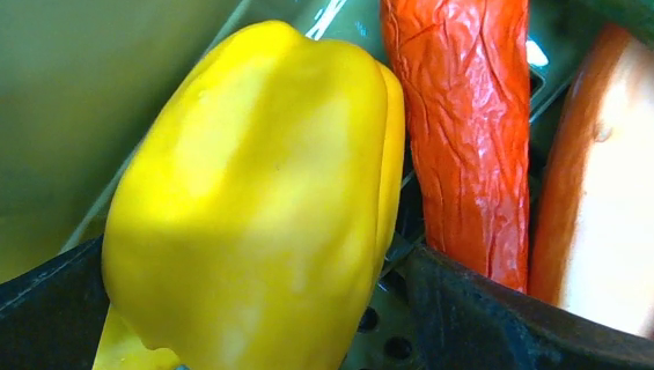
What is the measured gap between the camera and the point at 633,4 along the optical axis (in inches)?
4.05

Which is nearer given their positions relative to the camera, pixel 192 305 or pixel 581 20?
pixel 192 305

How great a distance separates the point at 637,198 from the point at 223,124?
96mm

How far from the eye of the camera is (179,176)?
112mm

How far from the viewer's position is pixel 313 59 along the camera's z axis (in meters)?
0.12

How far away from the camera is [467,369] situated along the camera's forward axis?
0.11m

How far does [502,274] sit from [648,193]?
0.04m

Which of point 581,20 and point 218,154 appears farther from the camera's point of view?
point 581,20

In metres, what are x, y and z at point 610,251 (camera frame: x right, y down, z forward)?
(0.065, 0.015, 0.124)

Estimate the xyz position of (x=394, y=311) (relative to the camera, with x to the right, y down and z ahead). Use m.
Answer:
(0.021, 0.041, 0.165)

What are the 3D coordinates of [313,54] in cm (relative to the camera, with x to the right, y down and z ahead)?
(-0.4, -3.1, 11.9)

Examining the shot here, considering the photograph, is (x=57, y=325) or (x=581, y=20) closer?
(x=57, y=325)

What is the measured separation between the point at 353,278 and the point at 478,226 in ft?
0.11

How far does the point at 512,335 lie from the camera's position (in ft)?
0.30

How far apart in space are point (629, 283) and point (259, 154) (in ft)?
0.30

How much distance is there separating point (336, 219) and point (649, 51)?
0.253 feet

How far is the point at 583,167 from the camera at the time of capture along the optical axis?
123 millimetres

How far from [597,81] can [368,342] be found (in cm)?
10.1

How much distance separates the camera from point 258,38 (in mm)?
121

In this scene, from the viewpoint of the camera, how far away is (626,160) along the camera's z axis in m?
0.12

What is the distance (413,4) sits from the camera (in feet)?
0.37
